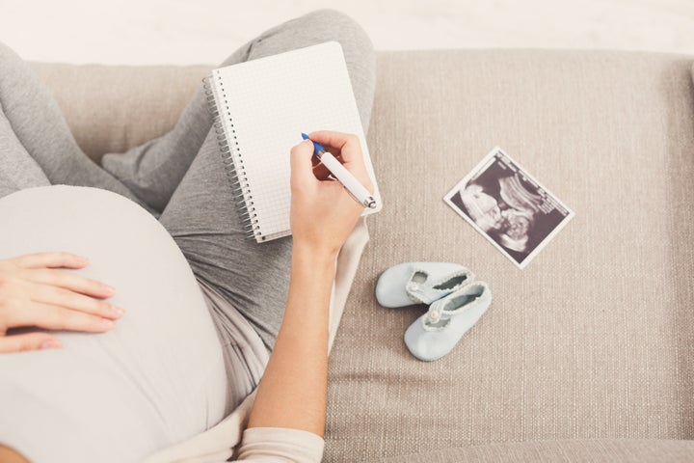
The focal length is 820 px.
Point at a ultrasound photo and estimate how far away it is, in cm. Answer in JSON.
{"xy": [509, 207], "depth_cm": 93.2}
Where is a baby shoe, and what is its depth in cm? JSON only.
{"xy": [419, 283], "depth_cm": 88.0}
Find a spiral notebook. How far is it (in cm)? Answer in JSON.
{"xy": [278, 126], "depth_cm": 82.9}
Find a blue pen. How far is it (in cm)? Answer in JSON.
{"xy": [342, 175], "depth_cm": 72.3}
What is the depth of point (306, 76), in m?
0.84
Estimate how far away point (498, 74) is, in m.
0.97
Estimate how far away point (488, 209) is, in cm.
92.7
